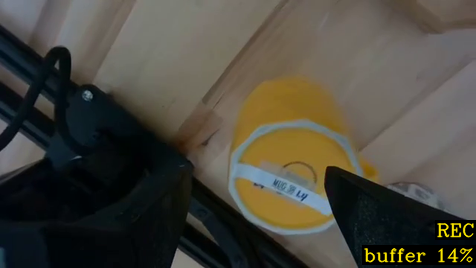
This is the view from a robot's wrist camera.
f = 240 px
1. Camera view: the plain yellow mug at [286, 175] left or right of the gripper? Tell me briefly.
Going by the photo, right.
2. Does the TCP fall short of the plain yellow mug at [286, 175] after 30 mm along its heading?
no
